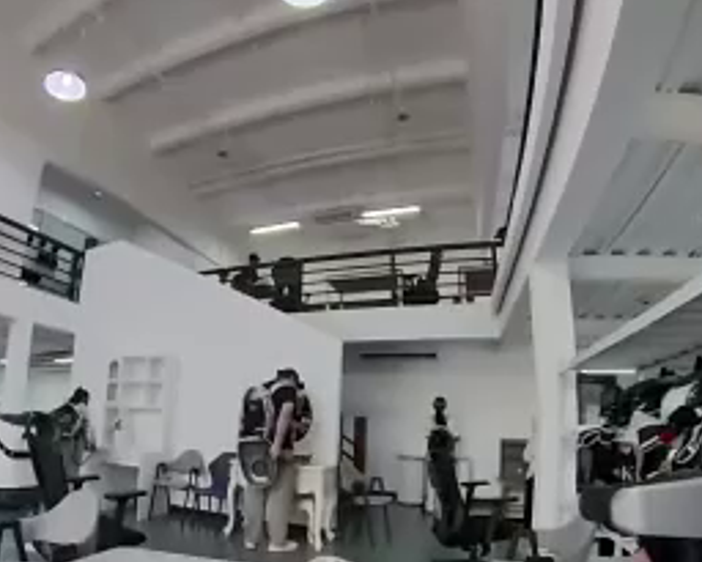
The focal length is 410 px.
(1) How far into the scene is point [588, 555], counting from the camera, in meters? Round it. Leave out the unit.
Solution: 1.55
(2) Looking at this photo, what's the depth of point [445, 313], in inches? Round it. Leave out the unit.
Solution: 228
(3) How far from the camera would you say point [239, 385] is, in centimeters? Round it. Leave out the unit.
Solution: 456
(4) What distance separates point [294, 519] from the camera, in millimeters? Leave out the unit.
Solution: 3739
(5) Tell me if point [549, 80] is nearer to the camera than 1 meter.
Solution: nope
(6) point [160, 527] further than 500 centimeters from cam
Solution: nope
